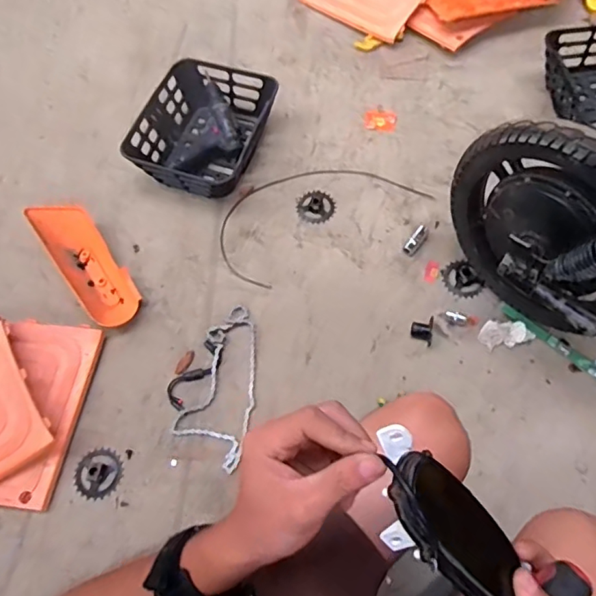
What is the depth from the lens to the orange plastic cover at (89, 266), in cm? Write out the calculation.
Edges: (52, 205), (126, 323)
Actual size across the view ~ 29.1 cm
Apparent size = sqrt((126 - 52)**2 + (323 - 205)**2) = 139 px
Focal length ~ 510 px
Distance = focal length * actual size / apparent size = 510 * 29.1 / 139 = 106.8 cm
